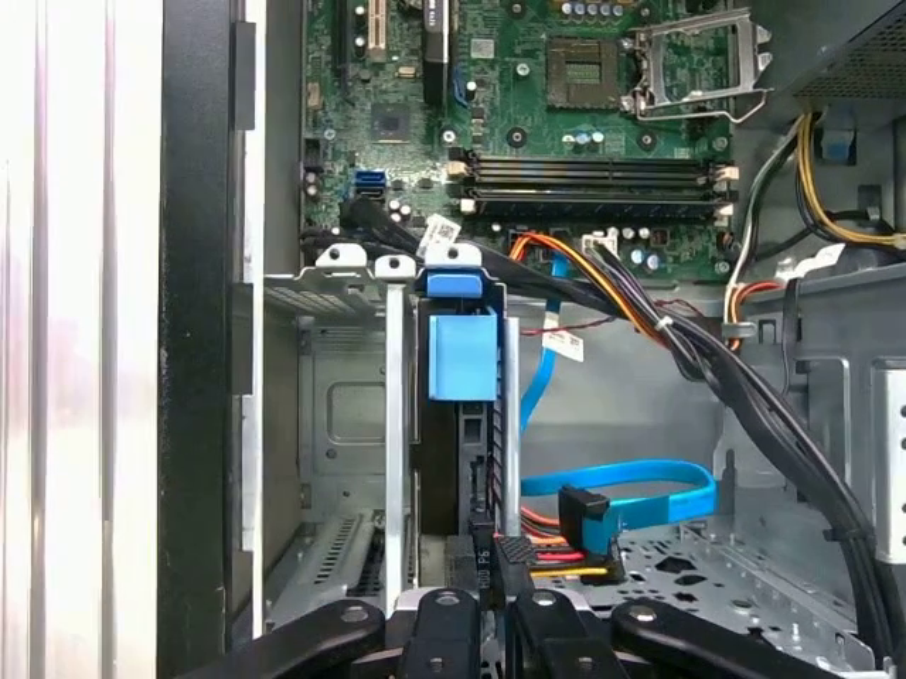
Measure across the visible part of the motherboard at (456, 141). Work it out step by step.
True size: about 24.1 cm
Endpoints: (305, 141), (731, 141)
Apparent size = 731 - 305 = 426 px
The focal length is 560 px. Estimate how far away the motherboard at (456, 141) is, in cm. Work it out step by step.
Depth = focal length * true size / apparent size = 560 * 24.1 / 426 = 31.7 cm
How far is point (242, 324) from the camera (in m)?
0.158
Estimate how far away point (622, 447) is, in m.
0.334
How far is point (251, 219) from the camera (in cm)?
16.1
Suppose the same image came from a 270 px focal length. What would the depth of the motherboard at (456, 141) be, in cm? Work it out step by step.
Depth = focal length * true size / apparent size = 270 * 24.1 / 426 = 15.3 cm
